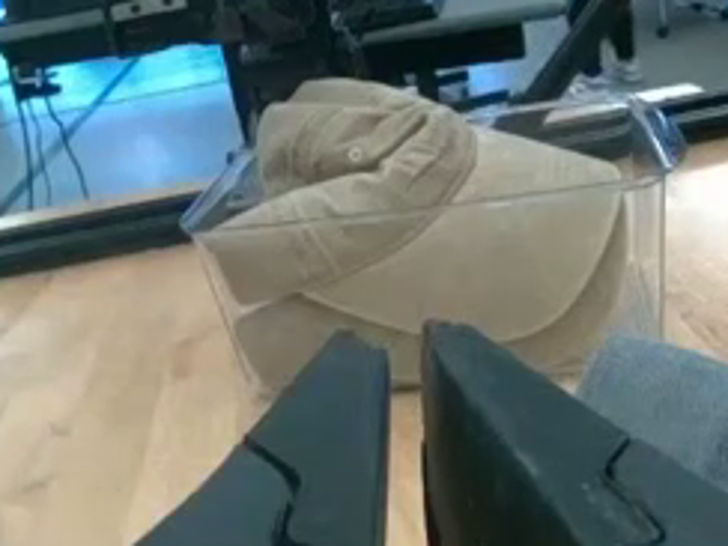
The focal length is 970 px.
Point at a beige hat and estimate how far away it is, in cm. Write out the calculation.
Position in the image: (425, 219)
Endpoints: (198, 236), (627, 226)
Span in pixels = sqrt((627 - 198)**2 + (236 - 226)**2) = 429 px
Physical span ~ 20.8 cm
Depth = focal length * physical span / span in pixels = 970 * 20.8 / 429 = 47.0 cm
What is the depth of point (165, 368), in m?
0.581
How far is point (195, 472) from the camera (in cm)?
46.7
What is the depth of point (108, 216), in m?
0.861
